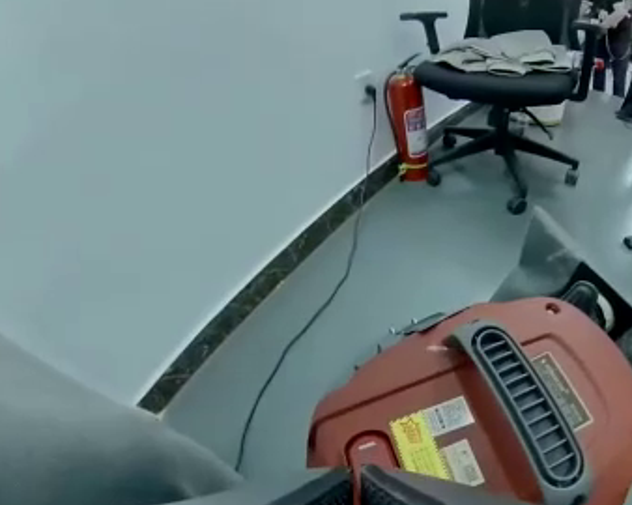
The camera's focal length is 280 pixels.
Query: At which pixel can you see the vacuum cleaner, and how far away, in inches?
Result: (518, 397), 4.8 inches
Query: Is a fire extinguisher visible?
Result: Yes.
